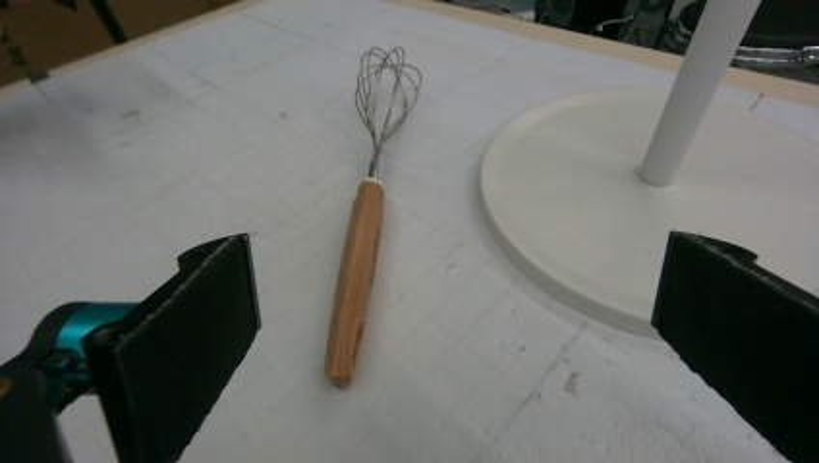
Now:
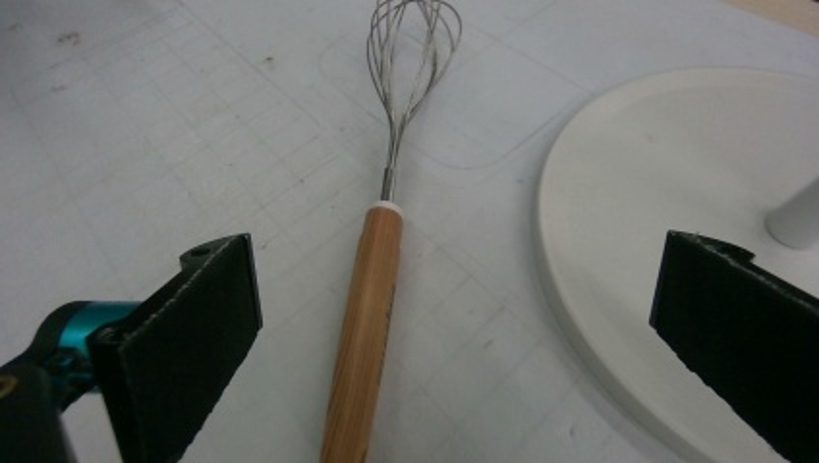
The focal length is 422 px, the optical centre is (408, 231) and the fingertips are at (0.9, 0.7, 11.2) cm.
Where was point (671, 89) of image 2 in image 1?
[572, 105]
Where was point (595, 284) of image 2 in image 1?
[524, 220]
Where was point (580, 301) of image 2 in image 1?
[513, 230]
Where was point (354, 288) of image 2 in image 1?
[350, 228]
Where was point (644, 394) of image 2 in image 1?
[561, 277]
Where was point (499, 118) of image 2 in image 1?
[453, 135]
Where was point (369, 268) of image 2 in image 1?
[360, 215]
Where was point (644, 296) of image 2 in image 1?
[559, 225]
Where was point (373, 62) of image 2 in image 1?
[360, 104]
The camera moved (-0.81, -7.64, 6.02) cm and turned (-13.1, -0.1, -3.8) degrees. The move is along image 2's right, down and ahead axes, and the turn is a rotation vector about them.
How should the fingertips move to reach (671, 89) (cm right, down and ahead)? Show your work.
In image 1: (572, 105)
Lens distortion: small
Corrected for the turn = (572, 105) rotated by (13.1, 0.1, 3.8) degrees = (601, 3)
Shift in y = 3 - 89 = -86 px
Pixels from centre = 3 - 231 = -228 px
Depth = (focal length × move down - pixels from centre × move ahead) / shift = (422 × (-7.64) - (-228) × 6.02) / (-86) = (-3224.08 - (-1372.56)) / (-86) = -1851.52 / (-86) = 21.5 cm
Right of the camera = (x - centre x) × depth / focal length = (671 - 408) × 21.5 / 422 = 13.4 cm
Down from the camera = (y - centre y) × depth / focal length = (89 - 231) × 21.5 / 422 = -7.2 cm
Offset = (right, down, depth) - fingertips = (13.4, -7.2, 21.5) - (0.9, 0.7, 11.2) = (12.5, -7.9, 10.3) cm
Between the fingers? no
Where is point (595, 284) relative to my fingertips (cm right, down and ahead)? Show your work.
In image 1: (524, 220)
Lens distortion: small
Corrected for the turn = (524, 220) rotated by (13.1, 0.1, 3.8) degrees = (532, 129)
Shift in y = 129 - 284 = -155 px
Pixels from centre = 129 - 231 = -102 px
Depth = (focal length × move down - pixels from centre × move ahead) / shift = (422 × (-7.64) - (-102) × 6.02) / (-155) = (-3224.08 - (-614.04)) / (-155) = -2610.04 / (-155) = 16.8 cm
Right of the camera = (x - centre x) × depth / focal length = (595 - 408) × 16.8 / 422 = 7.4 cm
Down from the camera = (y - centre y) × depth / focal length = (284 - 231) × 16.8 / 422 = 2.1 cm
Offset = (right, down, depth) - fingertips = (7.4, 2.1, 16.8) - (0.9, 0.7, 11.2) = (6.5, 1.4, 5.6) cm
Between the fingers? no
